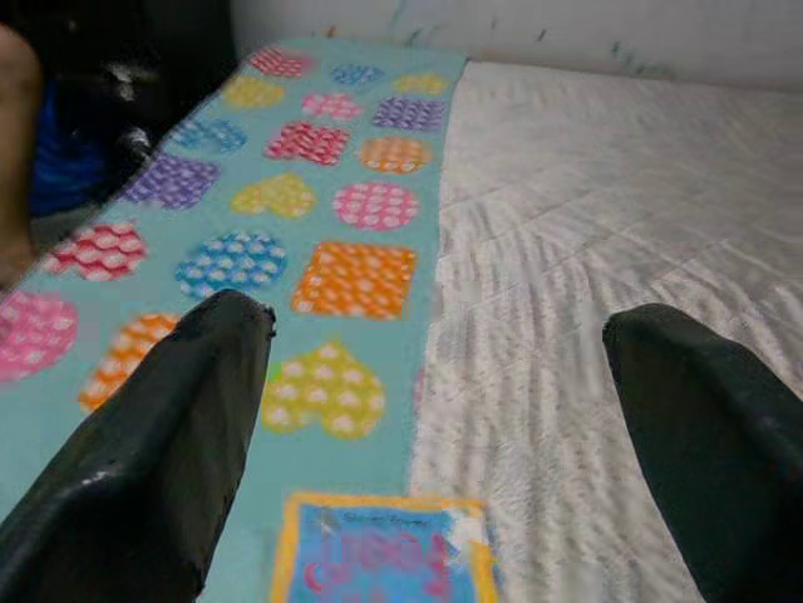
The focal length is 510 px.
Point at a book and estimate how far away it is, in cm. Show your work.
Pixel: (349, 549)
Opposite edges: (277, 547), (489, 547)
Size in the image = 489 − 277 = 212 px
Actual size ≈ 15.0 cm
Depth = focal length × actual size / size in the image = 510 × 15.0 / 212 = 36.1 cm
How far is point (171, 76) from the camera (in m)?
0.93
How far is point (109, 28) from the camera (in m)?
0.87
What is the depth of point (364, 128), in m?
0.83
